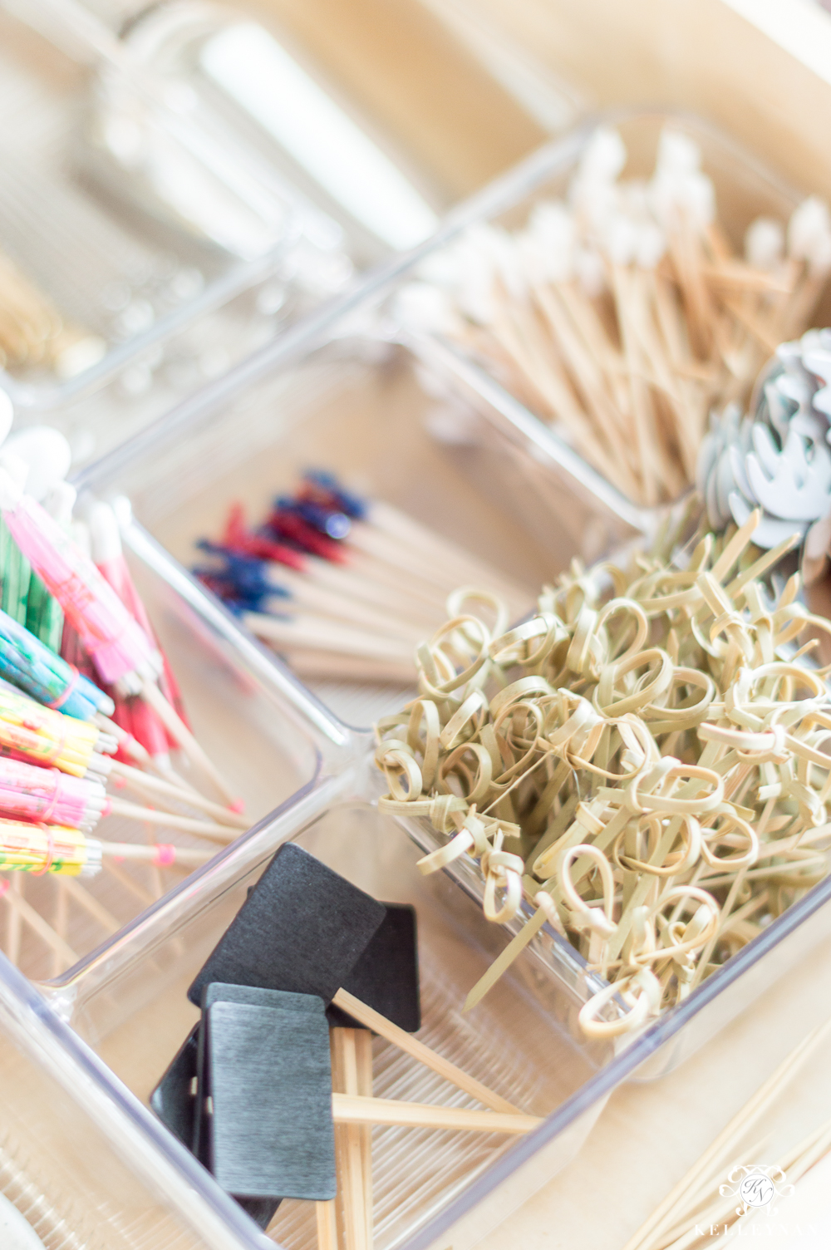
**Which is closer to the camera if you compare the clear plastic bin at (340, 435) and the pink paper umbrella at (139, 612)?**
The pink paper umbrella

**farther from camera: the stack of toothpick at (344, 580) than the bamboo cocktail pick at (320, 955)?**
Yes

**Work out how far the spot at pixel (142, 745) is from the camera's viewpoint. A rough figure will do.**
0.28m

